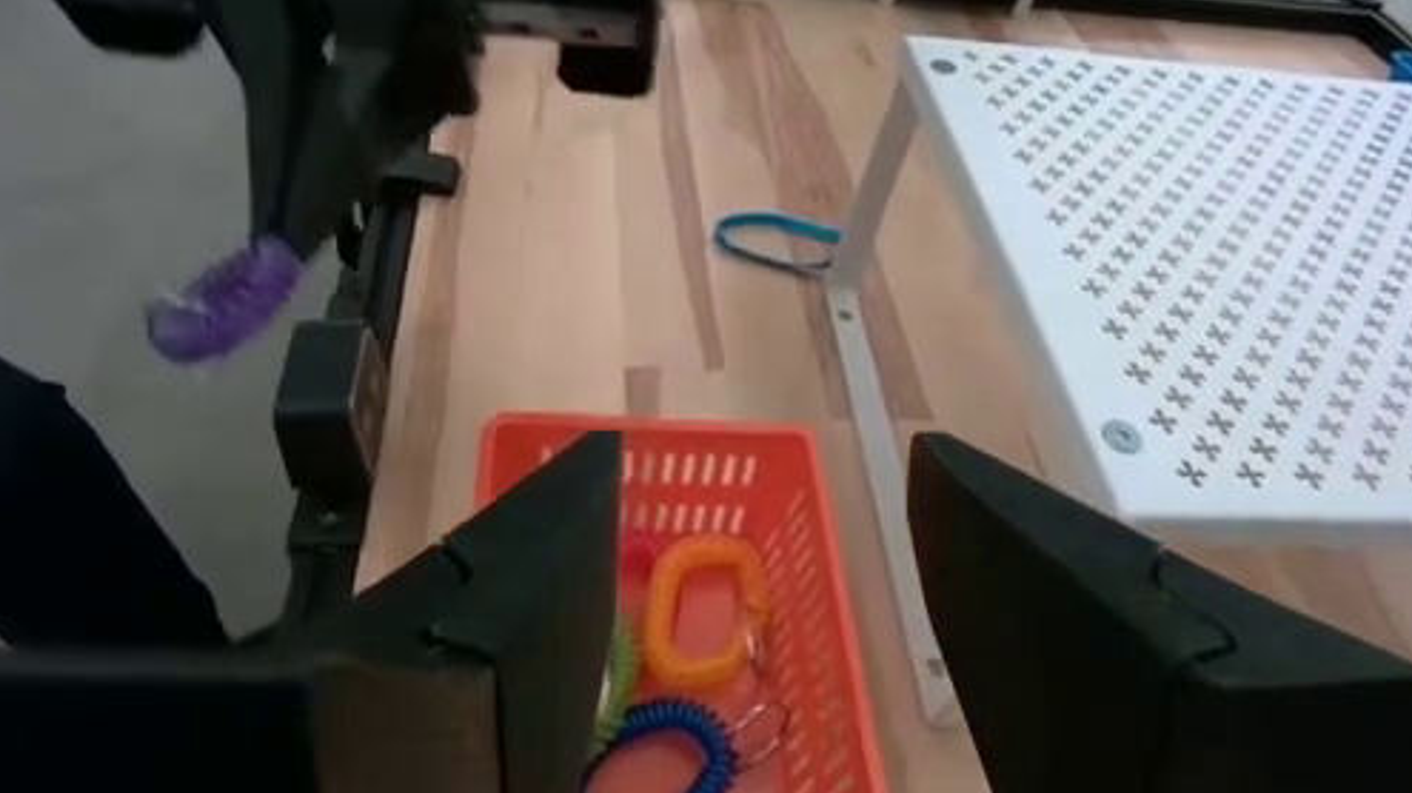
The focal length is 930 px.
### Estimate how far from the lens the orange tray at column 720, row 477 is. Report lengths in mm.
325 mm

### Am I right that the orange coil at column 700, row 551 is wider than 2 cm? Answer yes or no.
yes

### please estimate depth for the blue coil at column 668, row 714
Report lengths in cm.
29.0 cm

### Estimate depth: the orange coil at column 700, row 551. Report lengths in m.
0.326 m

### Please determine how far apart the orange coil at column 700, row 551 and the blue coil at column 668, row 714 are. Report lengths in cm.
5.6 cm

